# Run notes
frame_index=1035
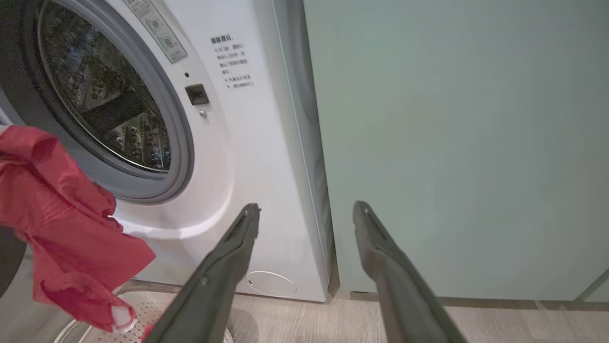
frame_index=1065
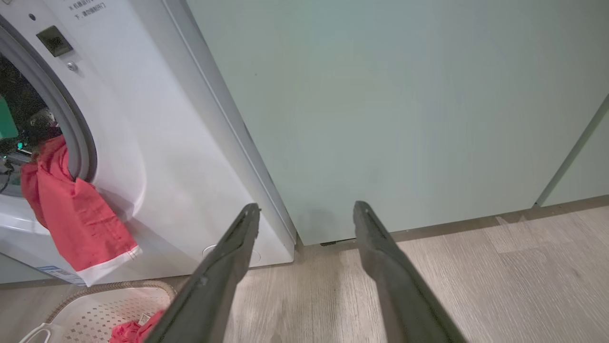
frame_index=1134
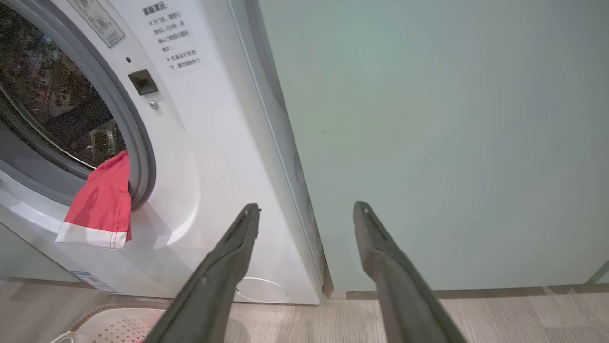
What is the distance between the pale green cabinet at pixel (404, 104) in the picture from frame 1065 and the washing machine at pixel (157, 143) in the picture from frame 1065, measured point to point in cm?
About 27.1 cm.
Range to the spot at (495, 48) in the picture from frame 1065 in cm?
Roughly 20.2 cm from the viewpoint.
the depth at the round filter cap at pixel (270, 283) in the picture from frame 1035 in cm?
48.9 cm.
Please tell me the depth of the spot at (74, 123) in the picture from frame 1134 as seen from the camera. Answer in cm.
Approximately 50.3 cm.
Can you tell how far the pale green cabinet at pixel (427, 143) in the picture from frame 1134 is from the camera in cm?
22.2 cm or so.
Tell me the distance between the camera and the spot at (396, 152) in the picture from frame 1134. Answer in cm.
It's roughly 23.2 cm from the lens.
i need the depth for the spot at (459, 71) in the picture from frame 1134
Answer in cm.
Roughly 17.9 cm from the viewpoint.
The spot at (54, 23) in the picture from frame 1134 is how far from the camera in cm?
Depth: 19.8 cm.
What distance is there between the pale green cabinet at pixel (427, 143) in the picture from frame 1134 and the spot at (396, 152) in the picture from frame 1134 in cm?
Estimated: 3.0 cm.
